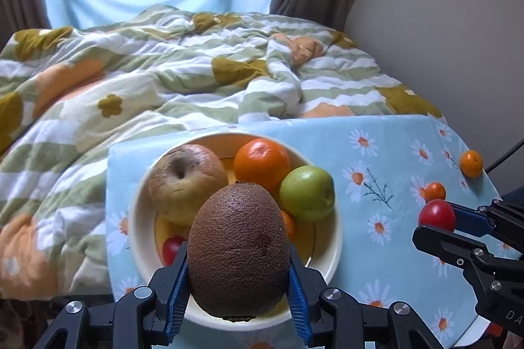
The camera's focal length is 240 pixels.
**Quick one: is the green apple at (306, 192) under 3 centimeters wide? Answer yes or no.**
No.

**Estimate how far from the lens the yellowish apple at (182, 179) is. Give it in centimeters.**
Roughly 19.0 centimeters from the viewpoint.

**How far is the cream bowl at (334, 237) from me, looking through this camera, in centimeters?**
Roughly 21.1 centimeters from the viewpoint.

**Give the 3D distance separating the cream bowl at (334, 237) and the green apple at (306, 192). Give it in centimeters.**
The distance is about 5.5 centimeters.

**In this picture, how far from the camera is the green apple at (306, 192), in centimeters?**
Roughly 20.0 centimeters from the viewpoint.

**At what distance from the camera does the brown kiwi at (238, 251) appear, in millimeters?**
92 millimeters, roughly.

